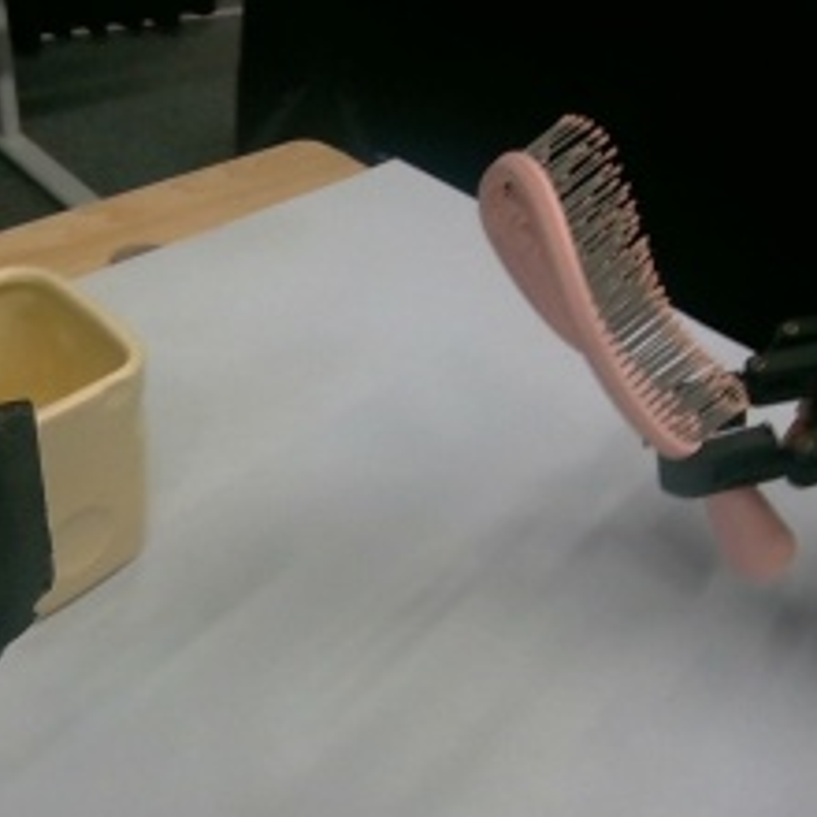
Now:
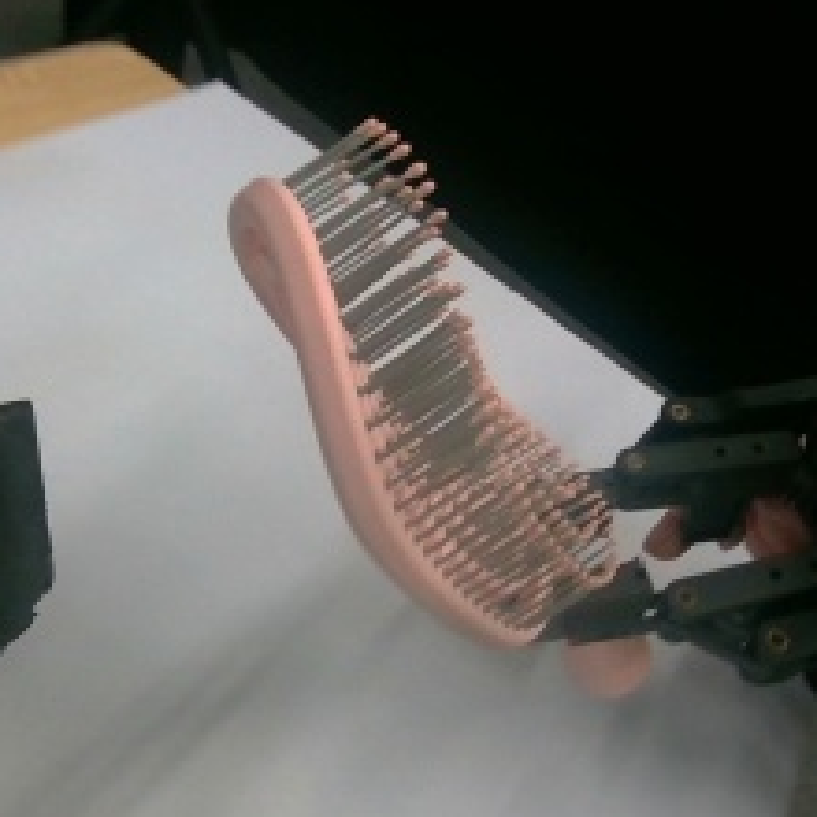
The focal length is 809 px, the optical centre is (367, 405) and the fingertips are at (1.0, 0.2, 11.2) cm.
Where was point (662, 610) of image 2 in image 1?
[788, 457]
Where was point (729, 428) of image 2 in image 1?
out of view
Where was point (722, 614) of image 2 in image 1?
out of view
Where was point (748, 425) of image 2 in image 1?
out of view
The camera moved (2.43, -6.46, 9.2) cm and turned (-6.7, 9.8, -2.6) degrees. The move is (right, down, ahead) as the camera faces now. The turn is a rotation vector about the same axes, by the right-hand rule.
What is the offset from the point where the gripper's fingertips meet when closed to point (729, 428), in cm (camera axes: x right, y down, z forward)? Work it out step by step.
Same point in image 1: out of view, so can't triangulate
Estimated depth ≈ 23.1 cm
Right of the camera = (x - centre x) × depth / focal length = (729 - 367) × 23.1 / 809 = 10.3 cm
Down from the camera = (y - centre y) × depth / focal length = (428 - 405) × 23.1 / 809 = 0.7 cm
Offset = (right, down, depth) - fingertips = (10.3, 0.7, 23.1) - (1.0, 0.2, 11.2) = (9.3, 0.5, 11.9) cm
Would closing now pinch that exact spot? no
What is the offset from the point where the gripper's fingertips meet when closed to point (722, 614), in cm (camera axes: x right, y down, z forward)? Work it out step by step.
Same point in image 1: out of view, so can't triangulate
Estimated depth ≈ 19.6 cm
Right of the camera = (x - centre x) × depth / focal length = (722 - 367) × 19.6 / 809 = 8.6 cm
Down from the camera = (y - centre y) × depth / focal length = (614 - 405) × 19.6 / 809 = 5.1 cm
Offset = (right, down, depth) - fingertips = (8.6, 5.1, 19.6) - (1.0, 0.2, 11.2) = (7.6, 4.9, 8.4) cm
Would closing now pinch that exact spot? no
